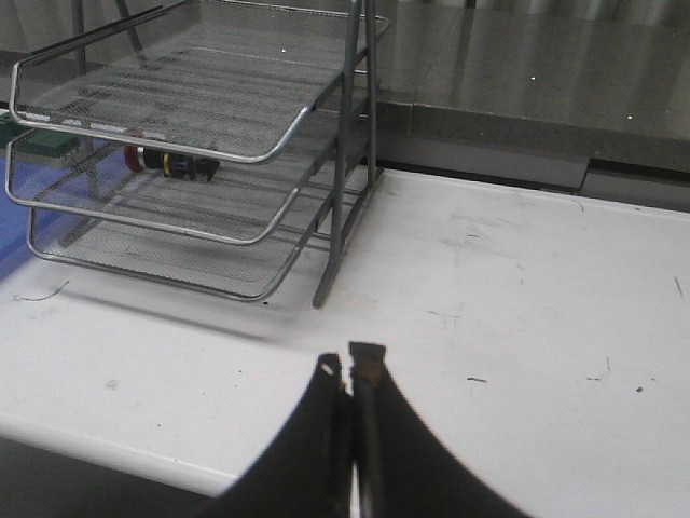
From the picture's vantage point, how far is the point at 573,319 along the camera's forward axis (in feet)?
1.626

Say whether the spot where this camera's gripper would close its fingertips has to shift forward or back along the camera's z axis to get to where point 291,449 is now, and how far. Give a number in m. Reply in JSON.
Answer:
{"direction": "back", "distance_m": 0.040}

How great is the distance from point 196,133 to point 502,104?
414 millimetres

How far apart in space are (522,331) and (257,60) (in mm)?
394

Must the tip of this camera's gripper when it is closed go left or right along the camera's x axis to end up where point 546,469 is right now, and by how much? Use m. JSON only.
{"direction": "right", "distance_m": 0.138}

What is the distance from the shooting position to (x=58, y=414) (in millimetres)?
389

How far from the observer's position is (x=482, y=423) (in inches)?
15.73

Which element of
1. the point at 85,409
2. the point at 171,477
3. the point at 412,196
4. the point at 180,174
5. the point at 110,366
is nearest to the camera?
the point at 171,477

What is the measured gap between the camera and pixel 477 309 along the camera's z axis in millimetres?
504

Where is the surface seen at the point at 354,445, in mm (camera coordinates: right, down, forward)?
(2, 36, 96)

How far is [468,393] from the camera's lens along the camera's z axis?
42.2 cm

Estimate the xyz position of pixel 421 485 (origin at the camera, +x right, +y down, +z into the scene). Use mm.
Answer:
(10, 30, 67)

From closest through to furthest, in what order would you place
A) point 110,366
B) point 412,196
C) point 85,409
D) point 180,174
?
1. point 85,409
2. point 110,366
3. point 180,174
4. point 412,196

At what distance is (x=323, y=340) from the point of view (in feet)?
1.515

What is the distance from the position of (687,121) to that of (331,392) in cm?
72.3

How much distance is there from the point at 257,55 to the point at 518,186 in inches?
14.54

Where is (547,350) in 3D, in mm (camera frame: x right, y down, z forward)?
(178, 90, 463)

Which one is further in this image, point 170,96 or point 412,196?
point 412,196

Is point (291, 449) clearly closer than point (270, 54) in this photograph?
Yes

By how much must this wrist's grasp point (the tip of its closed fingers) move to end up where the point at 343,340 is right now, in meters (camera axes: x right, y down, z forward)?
(-0.002, 0.050, 0.346)

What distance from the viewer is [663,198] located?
65.9cm

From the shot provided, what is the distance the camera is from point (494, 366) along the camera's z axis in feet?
1.463

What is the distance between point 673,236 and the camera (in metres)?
0.616

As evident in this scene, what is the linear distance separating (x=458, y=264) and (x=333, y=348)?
180mm

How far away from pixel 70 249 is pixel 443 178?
0.455m

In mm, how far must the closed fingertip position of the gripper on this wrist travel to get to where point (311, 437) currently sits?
38

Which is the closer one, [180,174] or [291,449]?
[291,449]
